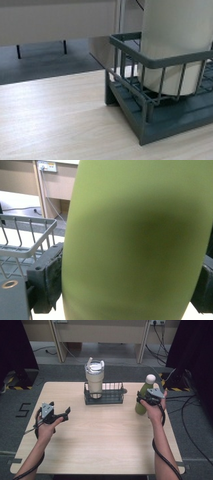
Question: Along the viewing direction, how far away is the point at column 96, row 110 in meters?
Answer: 0.347 m

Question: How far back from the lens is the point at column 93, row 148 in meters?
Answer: 0.279 m

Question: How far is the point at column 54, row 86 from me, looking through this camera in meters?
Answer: 0.406 m

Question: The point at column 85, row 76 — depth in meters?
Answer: 0.440 m

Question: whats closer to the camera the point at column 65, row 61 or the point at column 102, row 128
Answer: The point at column 102, row 128

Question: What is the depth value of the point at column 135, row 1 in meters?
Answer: 1.670 m

